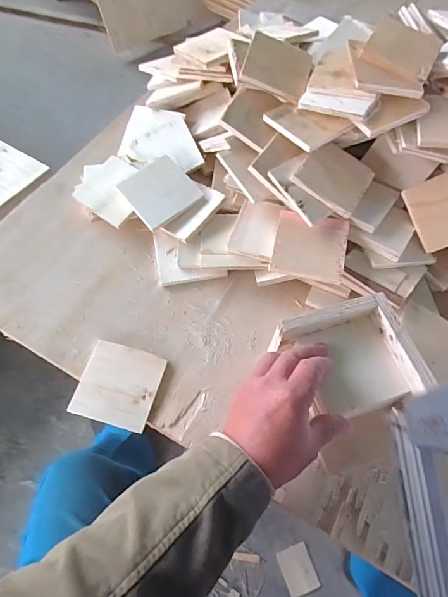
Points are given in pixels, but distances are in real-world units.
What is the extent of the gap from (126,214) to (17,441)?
782 millimetres

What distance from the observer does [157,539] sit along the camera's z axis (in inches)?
11.86

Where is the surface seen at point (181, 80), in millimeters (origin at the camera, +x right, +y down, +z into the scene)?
(-74, -377, 681)

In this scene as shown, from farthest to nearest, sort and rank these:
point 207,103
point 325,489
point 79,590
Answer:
point 207,103
point 325,489
point 79,590

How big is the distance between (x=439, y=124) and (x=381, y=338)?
11.99 inches

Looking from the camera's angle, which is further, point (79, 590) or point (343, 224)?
point (343, 224)

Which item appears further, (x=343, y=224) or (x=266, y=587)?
(x=266, y=587)

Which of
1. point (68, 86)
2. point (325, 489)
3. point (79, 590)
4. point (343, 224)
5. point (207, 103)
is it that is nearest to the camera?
point (79, 590)

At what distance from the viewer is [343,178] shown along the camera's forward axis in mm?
533

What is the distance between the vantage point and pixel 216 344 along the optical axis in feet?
1.66

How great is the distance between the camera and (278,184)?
1.721 ft

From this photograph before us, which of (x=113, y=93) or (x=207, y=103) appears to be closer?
(x=207, y=103)

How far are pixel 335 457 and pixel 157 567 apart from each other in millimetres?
225

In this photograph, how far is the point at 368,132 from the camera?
1.718 ft

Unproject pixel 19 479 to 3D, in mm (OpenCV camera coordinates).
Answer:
(-522, 464, 1010)

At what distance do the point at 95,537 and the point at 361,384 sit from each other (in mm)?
291

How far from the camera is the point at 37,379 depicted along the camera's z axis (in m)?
1.21

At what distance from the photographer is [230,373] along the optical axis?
48.7 cm

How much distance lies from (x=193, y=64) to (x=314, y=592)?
1.11 metres

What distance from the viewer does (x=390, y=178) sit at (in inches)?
23.23

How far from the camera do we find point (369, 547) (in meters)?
0.41

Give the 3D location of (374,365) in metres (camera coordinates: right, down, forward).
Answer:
(0.165, 0.074, 0.434)

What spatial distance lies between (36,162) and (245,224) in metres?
0.99
